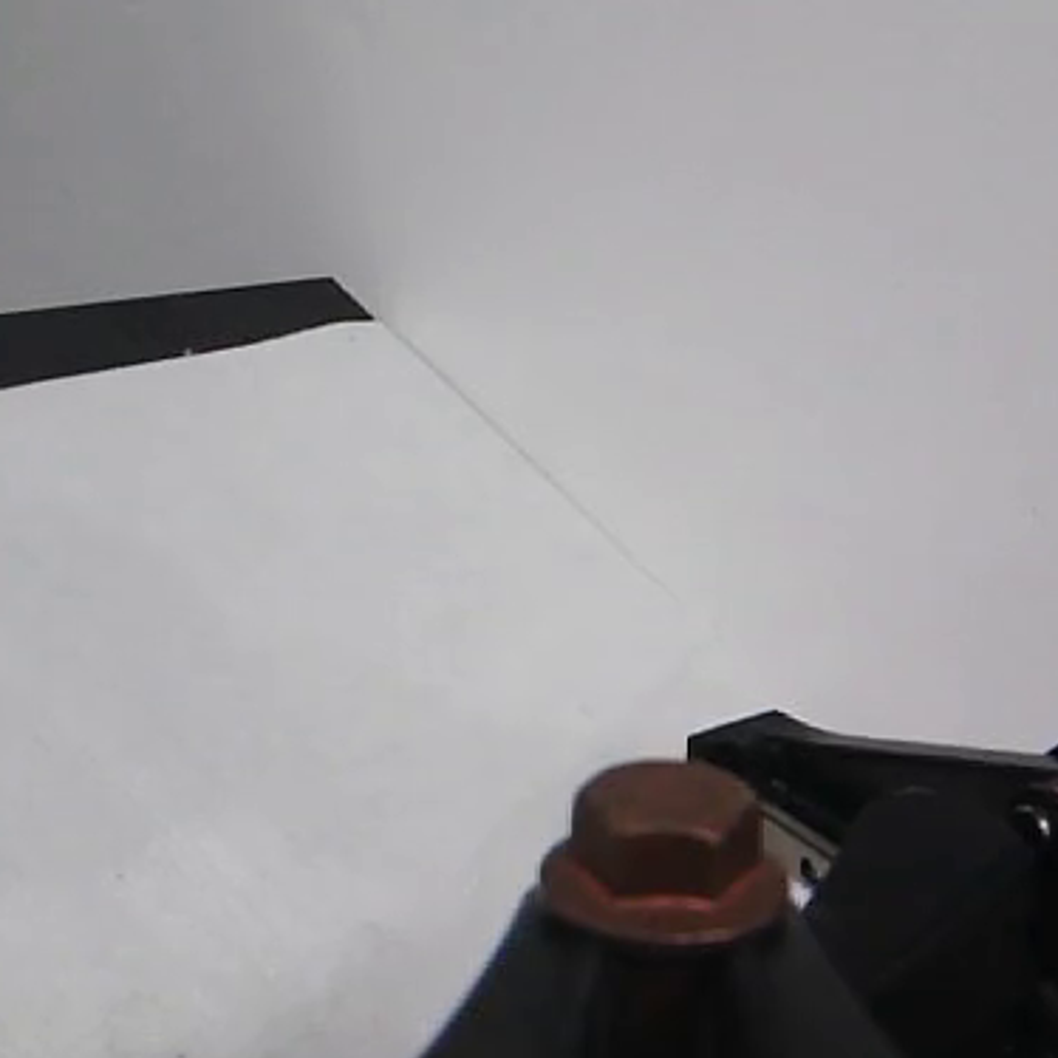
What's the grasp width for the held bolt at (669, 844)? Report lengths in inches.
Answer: 0.7in
